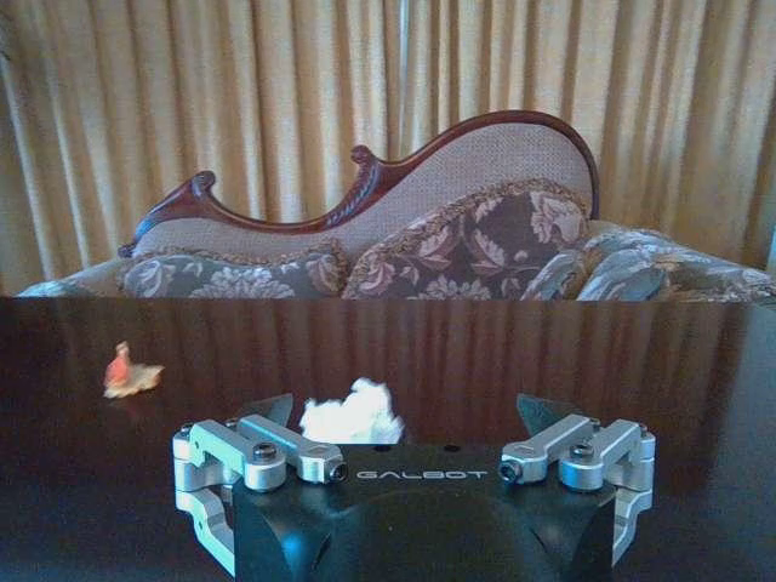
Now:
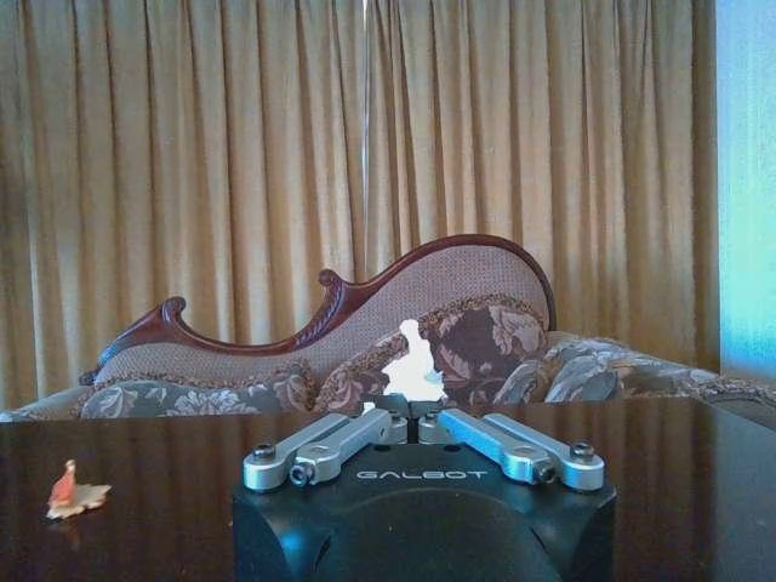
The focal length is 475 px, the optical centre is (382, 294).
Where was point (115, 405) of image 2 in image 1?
[155, 278]
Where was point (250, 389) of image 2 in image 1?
[283, 267]
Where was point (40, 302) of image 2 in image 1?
[72, 172]
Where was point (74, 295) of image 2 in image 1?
[104, 166]
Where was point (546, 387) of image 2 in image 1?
[583, 280]
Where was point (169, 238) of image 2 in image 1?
[194, 106]
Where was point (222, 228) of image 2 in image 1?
[249, 97]
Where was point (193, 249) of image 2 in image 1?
[220, 119]
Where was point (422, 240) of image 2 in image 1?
[462, 115]
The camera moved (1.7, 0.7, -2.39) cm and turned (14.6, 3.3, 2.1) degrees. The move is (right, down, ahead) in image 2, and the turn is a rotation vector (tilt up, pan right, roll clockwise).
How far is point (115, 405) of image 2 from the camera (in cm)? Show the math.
In image 1: (155, 278)
Lens distortion: small
Corrected for the turn = (155, 278) rotated by (-14.6, -3.3, -2.1) degrees = (115, 412)
Shift in y = 412 - 405 = 7 px, too small to triangulate
Estimated depth ~ 138.3 cm
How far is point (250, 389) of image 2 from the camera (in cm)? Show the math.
In image 1: (283, 267)
Lens distortion: small
Corrected for the turn = (283, 267) rotated by (-14.6, -3.3, -2.1) degrees = (253, 394)
Shift in y = 394 - 389 = 5 px, too small to triangulate
Estimated depth ~ 144.5 cm
